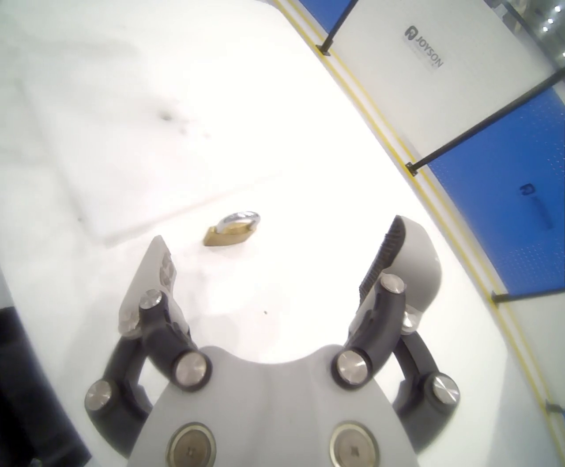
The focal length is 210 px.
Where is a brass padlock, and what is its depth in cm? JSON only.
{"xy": [234, 229], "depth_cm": 18.3}
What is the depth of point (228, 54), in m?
0.337
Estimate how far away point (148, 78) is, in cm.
24.6
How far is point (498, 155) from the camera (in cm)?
149.5
